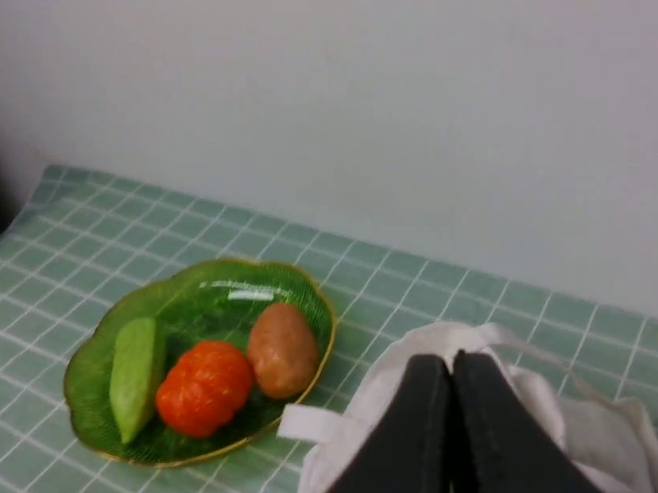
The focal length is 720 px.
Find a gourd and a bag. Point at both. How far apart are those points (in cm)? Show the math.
Gourd: at (204, 390), depth: about 54.2 cm
Bag: at (599, 430), depth: about 51.5 cm
Difference in the image plane: about 29.0 cm
Depth difference = 54.2 - 51.5 = 2.7 cm
Distance = sqrt(difference in the image plane^2 + depth difference^2) = sqrt(29.0^2 + 2.7^2) = 29.1 cm
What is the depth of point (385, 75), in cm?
58.0
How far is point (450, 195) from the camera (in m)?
0.64
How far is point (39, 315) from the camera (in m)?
0.70
